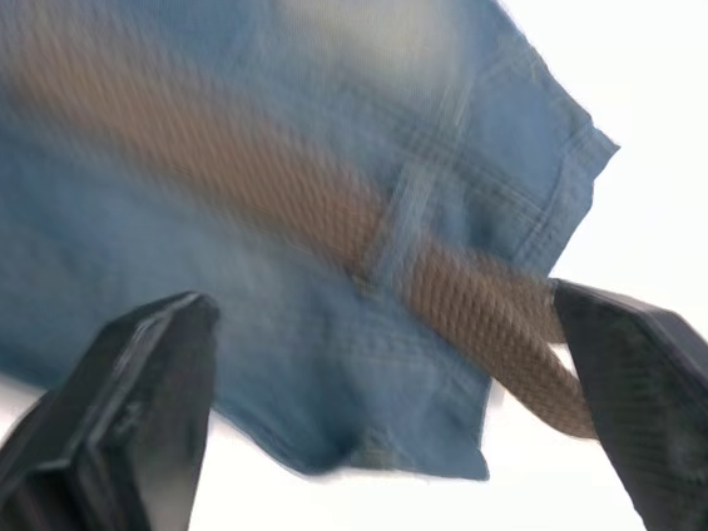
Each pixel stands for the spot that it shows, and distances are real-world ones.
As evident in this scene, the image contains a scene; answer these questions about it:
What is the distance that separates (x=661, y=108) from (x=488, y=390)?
23.4cm

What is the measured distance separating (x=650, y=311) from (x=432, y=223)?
115 mm

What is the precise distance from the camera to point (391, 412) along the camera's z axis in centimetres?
17.9

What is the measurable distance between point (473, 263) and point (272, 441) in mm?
97

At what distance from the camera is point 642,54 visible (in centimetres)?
31.1

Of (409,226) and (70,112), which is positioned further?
(409,226)

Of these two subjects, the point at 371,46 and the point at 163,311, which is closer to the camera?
the point at 163,311

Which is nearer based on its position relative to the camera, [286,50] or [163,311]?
[163,311]

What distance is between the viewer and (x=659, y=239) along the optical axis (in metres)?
0.288

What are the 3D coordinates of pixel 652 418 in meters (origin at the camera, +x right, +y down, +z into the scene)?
(0.043, 0.022, 0.070)

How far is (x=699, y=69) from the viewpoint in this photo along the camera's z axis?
13.30 inches

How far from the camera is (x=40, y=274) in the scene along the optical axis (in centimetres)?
13.5

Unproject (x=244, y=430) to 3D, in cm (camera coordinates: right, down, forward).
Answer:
(-3.6, 5.5, 16.4)

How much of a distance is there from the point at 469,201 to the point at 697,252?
193 mm

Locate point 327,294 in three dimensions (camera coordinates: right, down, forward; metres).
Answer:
(-0.009, 0.010, 0.173)

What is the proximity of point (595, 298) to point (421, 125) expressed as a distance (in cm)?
13.2

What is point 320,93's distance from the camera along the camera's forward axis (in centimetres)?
18.2

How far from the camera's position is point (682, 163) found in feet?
1.022

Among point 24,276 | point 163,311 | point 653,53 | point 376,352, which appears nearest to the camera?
point 163,311

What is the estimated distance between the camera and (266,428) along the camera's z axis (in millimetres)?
164

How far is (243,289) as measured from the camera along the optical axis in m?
0.160

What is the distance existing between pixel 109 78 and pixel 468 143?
13.8 centimetres

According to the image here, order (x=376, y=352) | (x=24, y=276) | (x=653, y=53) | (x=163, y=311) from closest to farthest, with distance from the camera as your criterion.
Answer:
(x=163, y=311) → (x=24, y=276) → (x=376, y=352) → (x=653, y=53)
